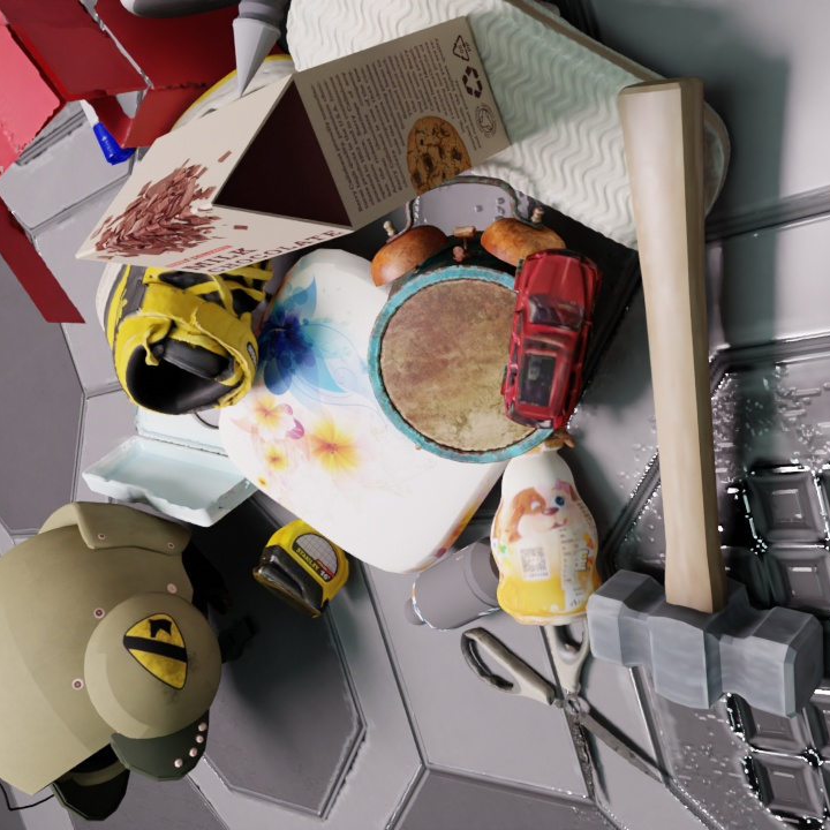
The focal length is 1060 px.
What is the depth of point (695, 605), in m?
0.51
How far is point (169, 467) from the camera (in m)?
0.85
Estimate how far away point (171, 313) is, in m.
0.61
